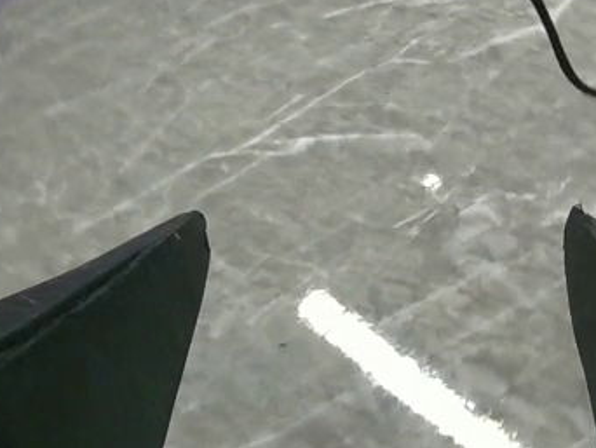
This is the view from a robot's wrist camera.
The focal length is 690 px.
Tell me how far into the scene point column 86, row 227 sits, measured from the camera. [inches] Digits only.
Answer: 19.6
Let me know the depth of point column 534, row 75. [inches] Digits only.
Answer: 17.6
How far back is point column 304, row 190 relative to point column 572, row 199, as seen by the camera? [inches] Digits only.
Answer: 2.6
Give me the depth of point column 457, row 176. [inches] Digits only.
Answer: 16.6
